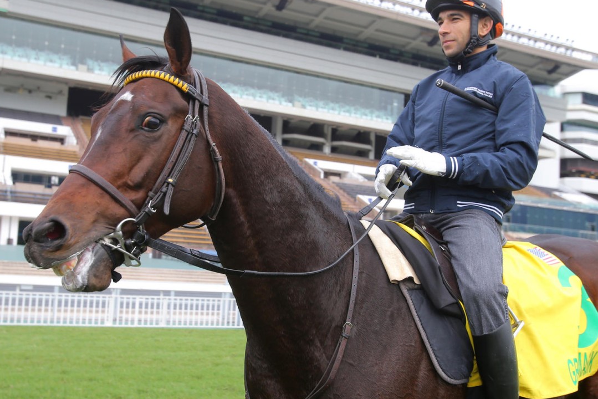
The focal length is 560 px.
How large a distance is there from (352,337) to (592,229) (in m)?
37.2

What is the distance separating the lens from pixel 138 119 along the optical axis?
2.05 meters

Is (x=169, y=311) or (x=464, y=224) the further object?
(x=169, y=311)

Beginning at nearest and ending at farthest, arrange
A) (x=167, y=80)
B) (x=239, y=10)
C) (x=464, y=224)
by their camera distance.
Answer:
(x=167, y=80) → (x=464, y=224) → (x=239, y=10)

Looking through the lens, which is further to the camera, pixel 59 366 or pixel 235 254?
pixel 59 366

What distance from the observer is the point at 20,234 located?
81.9 feet

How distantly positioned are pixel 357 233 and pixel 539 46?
4956 cm

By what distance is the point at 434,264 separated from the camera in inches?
102

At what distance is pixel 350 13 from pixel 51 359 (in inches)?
1401

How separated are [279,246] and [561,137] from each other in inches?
2450

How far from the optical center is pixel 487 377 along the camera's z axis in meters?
2.48

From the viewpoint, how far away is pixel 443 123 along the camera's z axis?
2970 millimetres

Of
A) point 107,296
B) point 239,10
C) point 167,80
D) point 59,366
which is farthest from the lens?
point 239,10

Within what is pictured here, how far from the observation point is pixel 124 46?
257 centimetres

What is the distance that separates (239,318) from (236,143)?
12.8 metres

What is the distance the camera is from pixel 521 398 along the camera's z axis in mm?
2756

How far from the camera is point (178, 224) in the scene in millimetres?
2124

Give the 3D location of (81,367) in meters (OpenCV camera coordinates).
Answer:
(-3.22, 2.49, 8.35)

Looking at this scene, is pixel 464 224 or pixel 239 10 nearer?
pixel 464 224

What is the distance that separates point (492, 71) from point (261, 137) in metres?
1.43

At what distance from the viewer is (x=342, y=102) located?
4111cm

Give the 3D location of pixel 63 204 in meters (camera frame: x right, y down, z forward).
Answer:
(-0.79, 0.02, 1.88)

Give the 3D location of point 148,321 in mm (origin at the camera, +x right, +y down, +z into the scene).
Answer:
(-3691, 2990, 13787)
